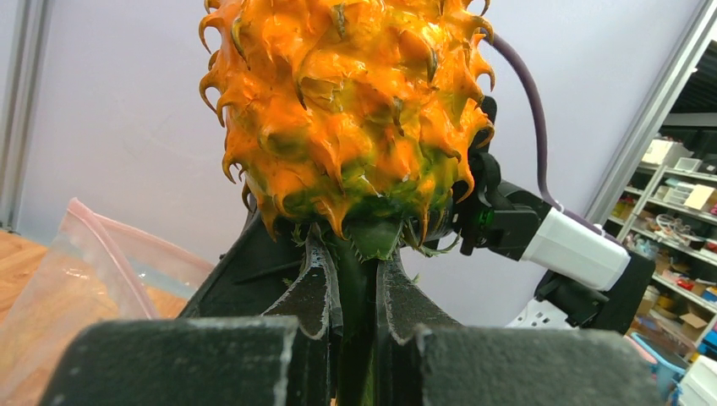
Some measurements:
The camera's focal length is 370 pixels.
Between the surface at (x=408, y=94) and the surface at (x=675, y=251), the greater distance from the camera belongs to the surface at (x=675, y=251).
The estimated distance from the surface at (x=408, y=94) to the surface at (x=502, y=317) is 28.7 in.
The distance between the camera and the surface at (x=370, y=249) comes out to 4.5 in.
The z-distance from the camera to the surface at (x=505, y=161) is 26.0 in.
Seen from the camera, the surface at (x=560, y=209) lies at a depth of 14.8 in.
The camera is separated from the surface at (x=319, y=38) by 3.9 in.
A straight line from the surface at (x=560, y=209) to the surface at (x=319, y=38) would be 13.9 in long.
The distance between the lens and the surface at (x=502, y=317) is 28.8 in.
